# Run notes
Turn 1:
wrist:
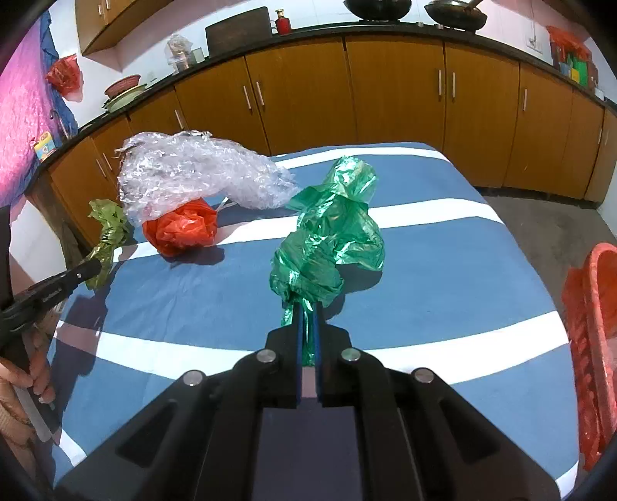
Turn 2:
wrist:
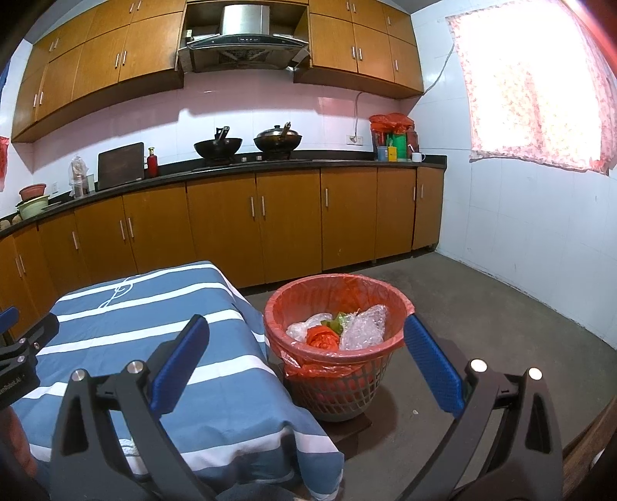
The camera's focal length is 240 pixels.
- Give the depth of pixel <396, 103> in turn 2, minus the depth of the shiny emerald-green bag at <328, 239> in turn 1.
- 182.6 centimetres
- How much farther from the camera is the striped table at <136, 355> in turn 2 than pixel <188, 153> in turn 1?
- 12.5 centimetres
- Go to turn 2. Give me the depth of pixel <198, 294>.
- 47.7 centimetres
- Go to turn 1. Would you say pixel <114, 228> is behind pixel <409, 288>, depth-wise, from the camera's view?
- Yes
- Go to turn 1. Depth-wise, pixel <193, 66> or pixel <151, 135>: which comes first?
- Pixel <151, 135>
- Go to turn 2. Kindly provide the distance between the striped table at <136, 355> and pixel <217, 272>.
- 34.4 centimetres
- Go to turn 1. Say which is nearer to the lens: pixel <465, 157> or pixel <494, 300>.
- Pixel <494, 300>
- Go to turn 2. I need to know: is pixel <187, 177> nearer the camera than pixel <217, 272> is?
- No
